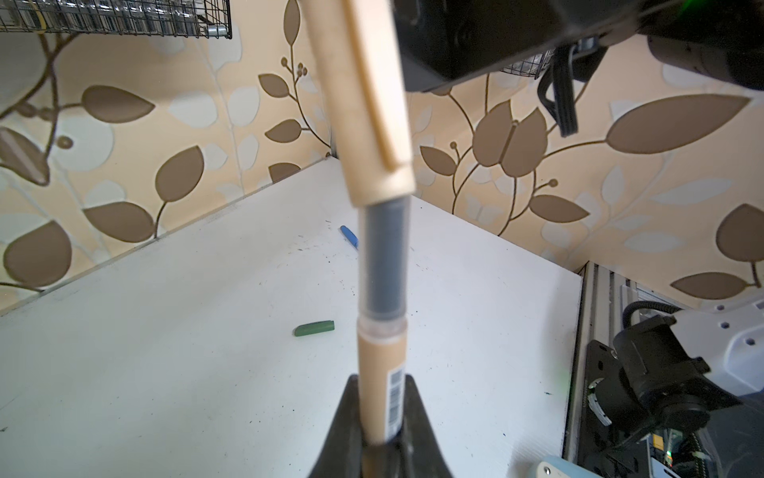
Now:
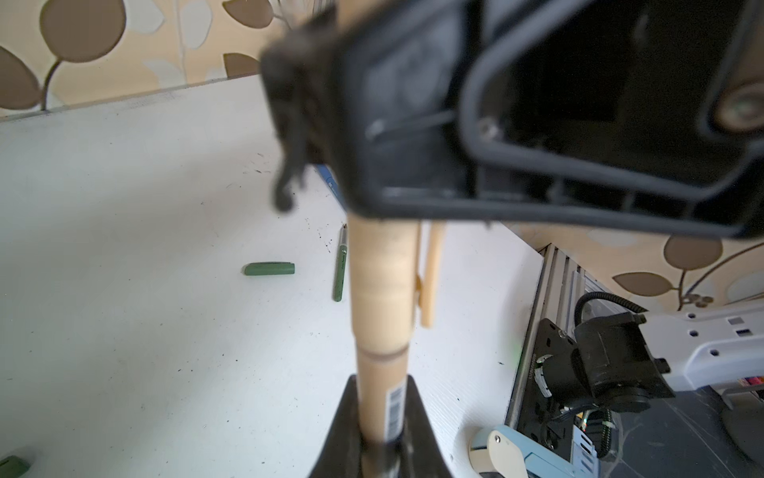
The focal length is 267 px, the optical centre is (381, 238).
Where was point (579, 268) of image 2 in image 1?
[628, 281]
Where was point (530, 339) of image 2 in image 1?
[579, 364]
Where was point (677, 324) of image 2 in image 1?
[707, 318]
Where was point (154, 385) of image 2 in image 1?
[233, 435]
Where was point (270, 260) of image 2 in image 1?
[314, 321]
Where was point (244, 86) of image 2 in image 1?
[285, 185]
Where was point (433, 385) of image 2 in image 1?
[474, 422]
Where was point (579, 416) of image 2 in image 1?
[659, 447]
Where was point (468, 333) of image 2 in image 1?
[506, 365]
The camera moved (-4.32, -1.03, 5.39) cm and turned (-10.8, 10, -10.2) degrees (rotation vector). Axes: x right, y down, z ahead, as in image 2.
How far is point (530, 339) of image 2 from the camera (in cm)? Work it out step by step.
Match in image 1: (579, 364)
Lens distortion: small, but non-square pixels can throw off triangulation
Estimated depth ≈ 42.7 cm
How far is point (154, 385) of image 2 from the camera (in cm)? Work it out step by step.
Match in image 1: (233, 435)
Lens distortion: small, but non-square pixels can throw off triangulation
Estimated depth ≈ 24.5 cm
